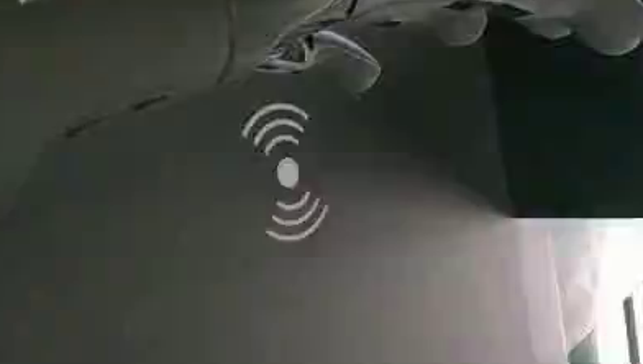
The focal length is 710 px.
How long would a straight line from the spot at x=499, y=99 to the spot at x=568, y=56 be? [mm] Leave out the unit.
35
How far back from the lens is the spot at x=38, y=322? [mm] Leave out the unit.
144
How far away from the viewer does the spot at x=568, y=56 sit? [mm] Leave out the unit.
250
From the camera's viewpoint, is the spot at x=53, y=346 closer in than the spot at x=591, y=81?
Yes.
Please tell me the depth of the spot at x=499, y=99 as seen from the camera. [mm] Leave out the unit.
276
